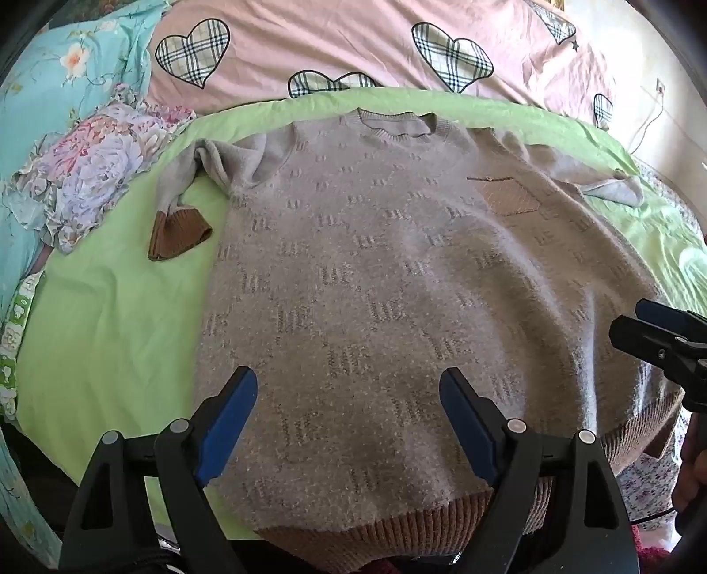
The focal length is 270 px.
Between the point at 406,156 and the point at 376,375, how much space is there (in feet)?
1.01

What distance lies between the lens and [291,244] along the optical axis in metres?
0.23

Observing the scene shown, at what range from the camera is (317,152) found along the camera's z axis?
0.34 metres

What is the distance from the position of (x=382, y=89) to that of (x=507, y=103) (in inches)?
12.53

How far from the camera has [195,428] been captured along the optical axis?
2.71 inches

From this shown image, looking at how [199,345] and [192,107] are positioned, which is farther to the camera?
[192,107]

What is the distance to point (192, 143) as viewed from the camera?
309mm

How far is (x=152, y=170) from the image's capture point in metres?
0.39

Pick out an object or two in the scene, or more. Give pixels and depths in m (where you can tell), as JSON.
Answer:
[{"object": "flowered cloth", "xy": [97, 168]}, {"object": "green sheet", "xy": [110, 318]}, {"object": "brown chest pocket", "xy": [507, 194], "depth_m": 0.290}, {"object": "small grey knit sweater", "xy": [376, 274], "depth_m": 0.208}]

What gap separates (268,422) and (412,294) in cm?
13.0

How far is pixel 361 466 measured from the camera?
13.0 cm

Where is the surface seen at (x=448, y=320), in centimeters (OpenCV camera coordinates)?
(6.9, 1.6, 17.9)

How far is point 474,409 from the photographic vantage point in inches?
3.18

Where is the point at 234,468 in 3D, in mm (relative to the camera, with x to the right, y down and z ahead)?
(-67, 101, 129)

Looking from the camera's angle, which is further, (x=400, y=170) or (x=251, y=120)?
(x=251, y=120)

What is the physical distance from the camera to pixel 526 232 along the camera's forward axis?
0.24 metres

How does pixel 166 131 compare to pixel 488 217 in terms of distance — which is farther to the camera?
pixel 166 131

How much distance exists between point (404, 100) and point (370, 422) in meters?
0.58
